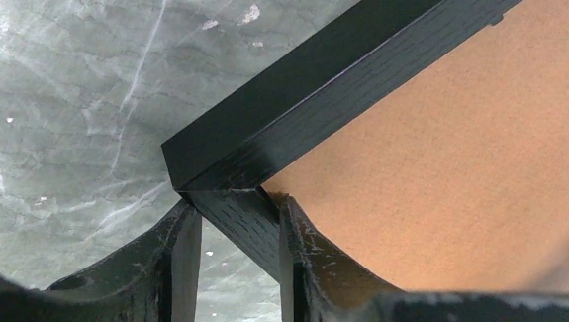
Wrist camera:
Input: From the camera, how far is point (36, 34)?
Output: It's about 0.108 metres away.
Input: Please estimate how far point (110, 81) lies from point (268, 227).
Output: It's about 0.074 metres.
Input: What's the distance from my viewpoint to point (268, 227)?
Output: 0.156 metres from the camera.
